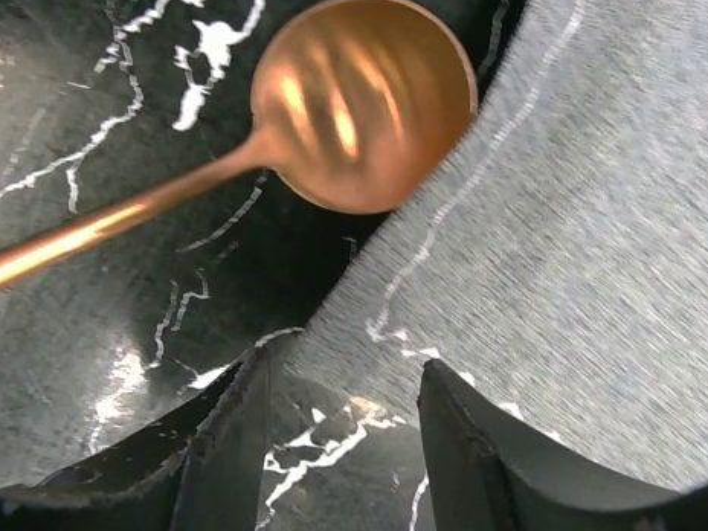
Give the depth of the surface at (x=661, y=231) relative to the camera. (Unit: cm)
18.7
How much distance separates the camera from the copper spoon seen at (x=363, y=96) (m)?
0.136
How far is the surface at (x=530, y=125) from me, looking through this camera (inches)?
6.5
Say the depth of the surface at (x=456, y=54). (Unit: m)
0.130
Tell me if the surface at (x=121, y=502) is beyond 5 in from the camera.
no
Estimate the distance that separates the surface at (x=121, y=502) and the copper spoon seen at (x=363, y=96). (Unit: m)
0.102
